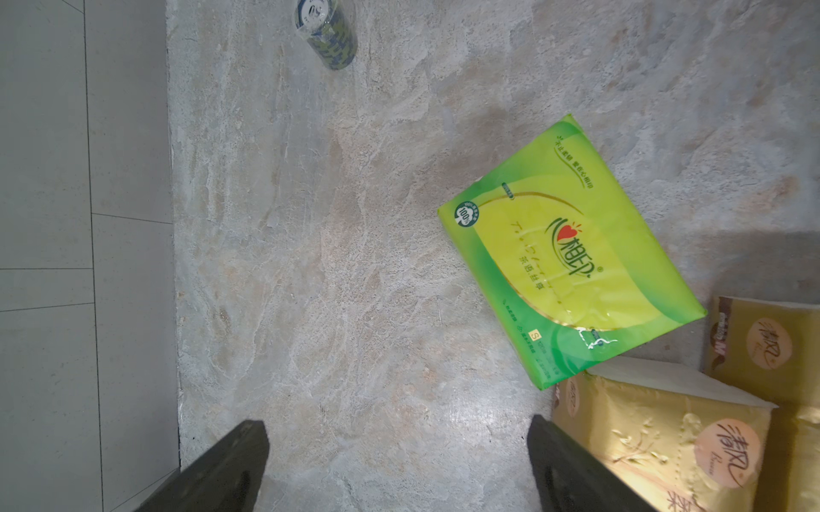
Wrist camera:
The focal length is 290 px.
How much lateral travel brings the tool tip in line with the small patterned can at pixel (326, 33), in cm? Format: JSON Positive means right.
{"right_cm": -6.0}

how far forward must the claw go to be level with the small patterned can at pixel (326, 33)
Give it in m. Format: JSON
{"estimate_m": 0.227}

